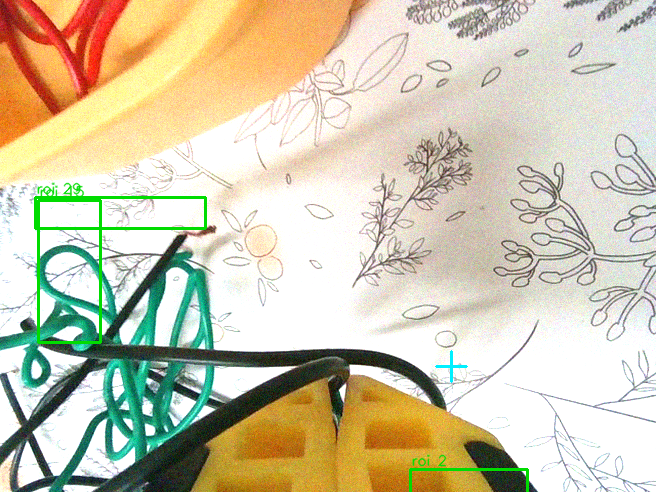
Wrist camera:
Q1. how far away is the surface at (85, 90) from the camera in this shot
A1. The camera's distance to the surface at (85, 90) comes out to 4 inches.

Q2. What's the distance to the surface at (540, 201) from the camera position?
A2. Along the camera's viewing axis, the surface at (540, 201) is 4 inches out.

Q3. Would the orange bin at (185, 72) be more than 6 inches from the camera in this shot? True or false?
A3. false

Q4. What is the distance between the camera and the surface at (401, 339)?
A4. The surface at (401, 339) appears at a camera distance of 5 inches.

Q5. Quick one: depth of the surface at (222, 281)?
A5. Along the camera's viewing axis, the surface at (222, 281) is 6 inches out.

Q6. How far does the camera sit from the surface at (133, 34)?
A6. The distance from the camera to the surface at (133, 34) is 5 inches.

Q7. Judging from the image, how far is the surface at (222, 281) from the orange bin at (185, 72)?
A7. The 3D distance between the surface at (222, 281) and the orange bin at (185, 72) comes to 4 inches.

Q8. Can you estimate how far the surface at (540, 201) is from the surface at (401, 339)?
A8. The estimated distance from the surface at (540, 201) to the surface at (401, 339) is 2 inches.

